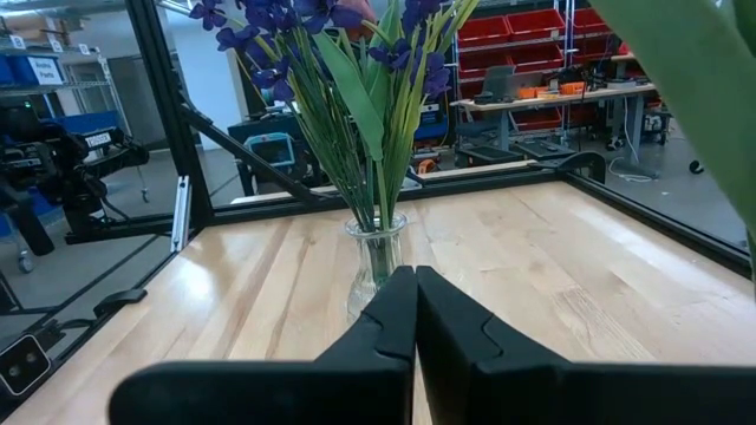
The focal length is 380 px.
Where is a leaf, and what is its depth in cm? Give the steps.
Pixel: (369, 122)
Endpoints: (325, 34), (382, 152)
Span in pixels = √((382 − 325)² + (152 − 34)²) = 131 px
True span ≈ 8.7 cm
Distance from the camera = focal length × true span / span in pixels = 380 × 8.7 / 131 = 25.2 cm
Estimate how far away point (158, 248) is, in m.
0.75
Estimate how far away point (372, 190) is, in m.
0.29
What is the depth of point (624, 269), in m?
0.43
